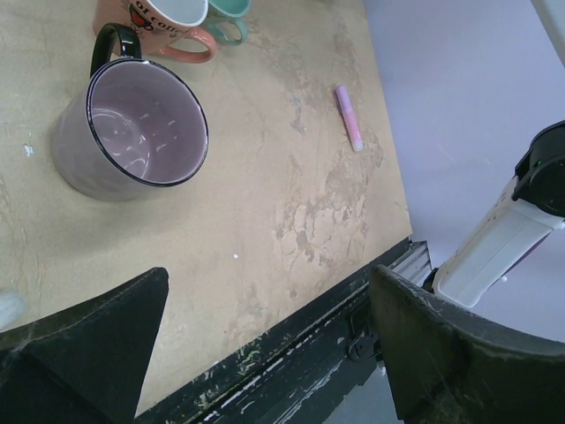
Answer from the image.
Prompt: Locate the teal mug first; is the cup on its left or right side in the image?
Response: left

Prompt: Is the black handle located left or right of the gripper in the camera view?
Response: left

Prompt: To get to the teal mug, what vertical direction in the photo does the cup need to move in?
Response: up

